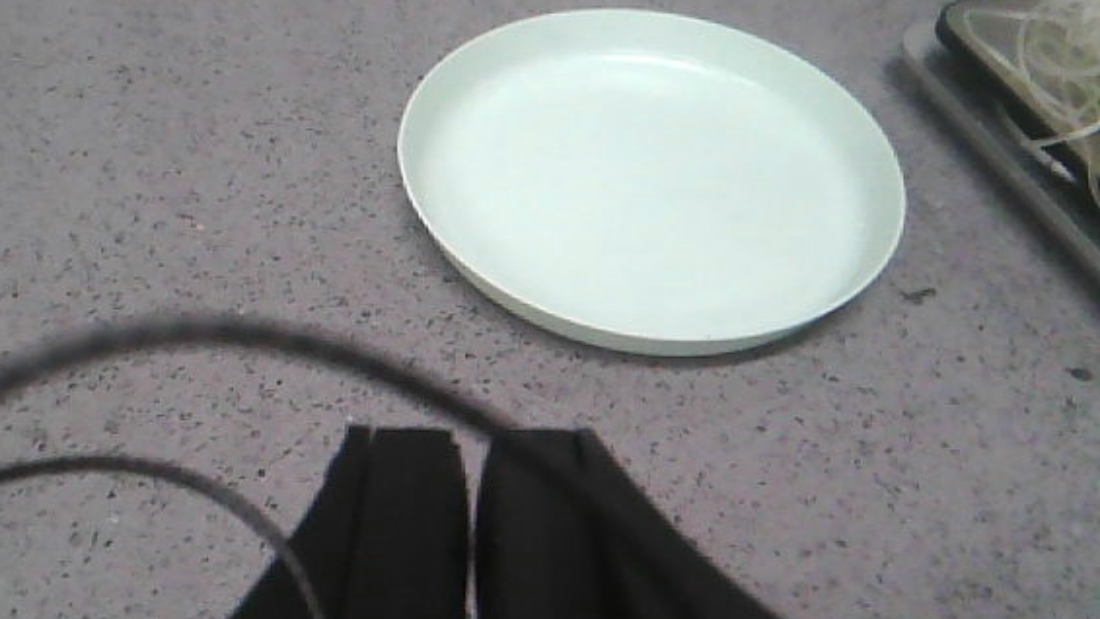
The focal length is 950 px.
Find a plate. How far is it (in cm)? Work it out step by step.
Location: (653, 182)
Edges: (397, 149), (902, 216)
Apparent span = √((902 − 397)² + (216 − 149)²) = 509 px
Actual span ≈ 17.9 cm
Distance from the camera = focal length × actual span / apparent span = 950 × 17.9 / 509 = 33.4 cm
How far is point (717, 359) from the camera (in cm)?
31.2
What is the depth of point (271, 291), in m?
0.326
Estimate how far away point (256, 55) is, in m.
0.420
